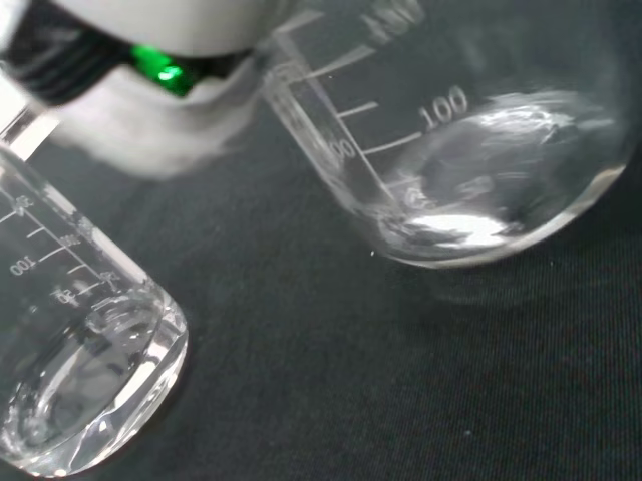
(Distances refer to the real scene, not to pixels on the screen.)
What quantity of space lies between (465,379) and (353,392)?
1.05 inches

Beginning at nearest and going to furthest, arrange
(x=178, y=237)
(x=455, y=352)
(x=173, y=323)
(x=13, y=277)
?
(x=455, y=352) < (x=13, y=277) < (x=173, y=323) < (x=178, y=237)

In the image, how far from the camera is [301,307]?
0.565 ft

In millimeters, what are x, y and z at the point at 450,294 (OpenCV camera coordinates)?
(30, 13, 146)

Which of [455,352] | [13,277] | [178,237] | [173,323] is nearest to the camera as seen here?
[455,352]

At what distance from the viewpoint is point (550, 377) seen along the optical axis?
11.7cm

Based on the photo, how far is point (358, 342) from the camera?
5.91 inches

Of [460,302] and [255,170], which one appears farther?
[255,170]

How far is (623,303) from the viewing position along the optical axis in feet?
0.394

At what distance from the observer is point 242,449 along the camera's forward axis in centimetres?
14.5

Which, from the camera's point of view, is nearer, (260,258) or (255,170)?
(260,258)

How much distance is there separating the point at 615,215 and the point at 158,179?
22.8cm

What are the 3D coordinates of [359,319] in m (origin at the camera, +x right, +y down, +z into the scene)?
(0.009, 0.020, 0.156)

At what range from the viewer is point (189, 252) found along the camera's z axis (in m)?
0.233

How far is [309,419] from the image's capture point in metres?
0.141

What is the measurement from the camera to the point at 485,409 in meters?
0.119

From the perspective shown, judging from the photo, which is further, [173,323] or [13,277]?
[173,323]

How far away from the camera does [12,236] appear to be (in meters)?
0.155

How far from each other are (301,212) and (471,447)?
0.113 m

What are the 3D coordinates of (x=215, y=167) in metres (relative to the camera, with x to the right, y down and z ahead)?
(-0.050, -0.034, 0.282)

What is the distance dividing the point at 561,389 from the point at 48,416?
13.2 cm

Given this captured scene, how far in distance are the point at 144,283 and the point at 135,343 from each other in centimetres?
1.9

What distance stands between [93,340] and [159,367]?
0.020m
